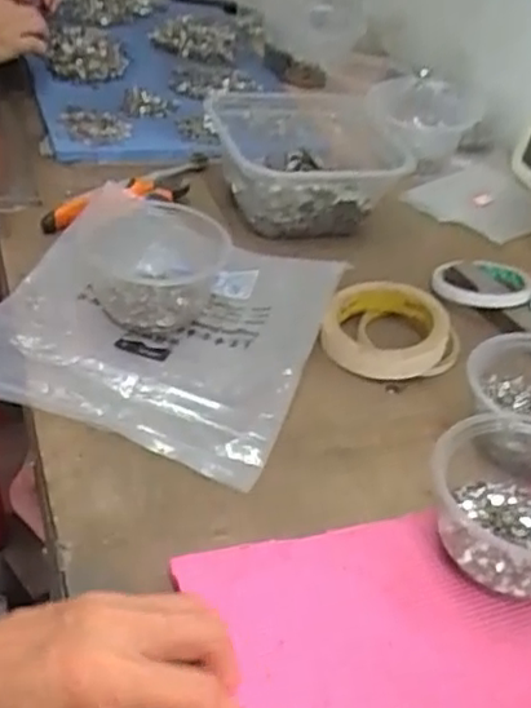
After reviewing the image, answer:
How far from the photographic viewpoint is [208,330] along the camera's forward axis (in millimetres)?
622

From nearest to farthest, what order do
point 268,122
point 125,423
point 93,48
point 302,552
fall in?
point 302,552 < point 125,423 < point 268,122 < point 93,48

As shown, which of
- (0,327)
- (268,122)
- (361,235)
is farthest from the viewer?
(268,122)

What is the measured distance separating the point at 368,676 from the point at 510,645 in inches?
3.38

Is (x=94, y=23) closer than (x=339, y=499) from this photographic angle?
No

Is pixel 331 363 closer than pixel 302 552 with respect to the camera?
No

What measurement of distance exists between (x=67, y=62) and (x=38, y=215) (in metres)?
0.286

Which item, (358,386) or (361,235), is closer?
(358,386)

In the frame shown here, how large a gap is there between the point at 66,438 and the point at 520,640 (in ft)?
0.984

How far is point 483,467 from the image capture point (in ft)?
1.680

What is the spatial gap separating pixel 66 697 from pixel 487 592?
0.254 m

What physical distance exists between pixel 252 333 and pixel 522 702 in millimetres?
325

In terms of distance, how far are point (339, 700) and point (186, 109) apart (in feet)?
2.325

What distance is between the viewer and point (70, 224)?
685mm

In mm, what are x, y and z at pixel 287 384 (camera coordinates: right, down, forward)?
(16, 22, 570)

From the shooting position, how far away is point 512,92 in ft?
3.663

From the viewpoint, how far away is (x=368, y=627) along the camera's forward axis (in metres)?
0.420

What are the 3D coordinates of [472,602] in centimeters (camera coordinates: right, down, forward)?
(11.8, 14.2, 44.4)

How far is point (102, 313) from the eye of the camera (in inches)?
24.69

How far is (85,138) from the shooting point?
819mm

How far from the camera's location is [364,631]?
0.418m

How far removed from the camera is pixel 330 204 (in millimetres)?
724

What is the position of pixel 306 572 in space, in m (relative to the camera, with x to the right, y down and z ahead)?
(0.024, 0.125, 0.444)
